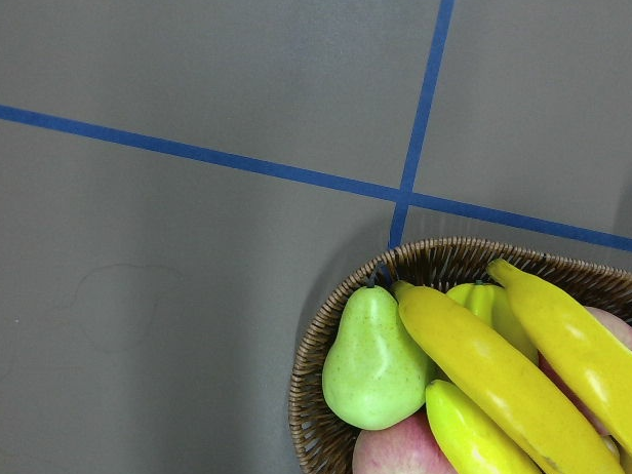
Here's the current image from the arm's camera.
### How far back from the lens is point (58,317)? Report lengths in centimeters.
36.2

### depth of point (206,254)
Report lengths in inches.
14.2

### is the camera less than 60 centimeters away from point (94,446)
yes

